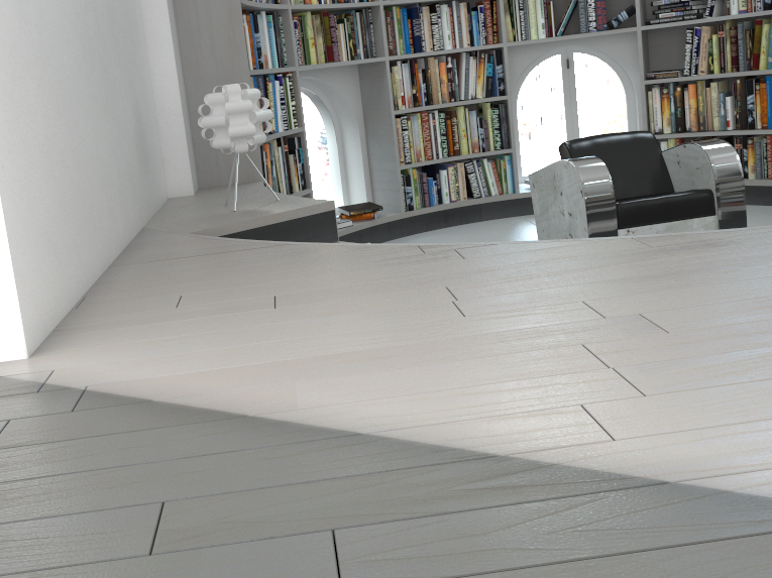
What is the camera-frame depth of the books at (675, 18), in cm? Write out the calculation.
Edge pixels: (645, 21), (703, 14)
True size across the view ≈ 41.1 cm
Size in pixels = √((703 − 645)² + (21 − 14)²) = 58 px
Focal length ≈ 890 px
Depth = focal length × true size ÷ size in pixels = 890 × 41.1 ÷ 58 = 630.7 cm
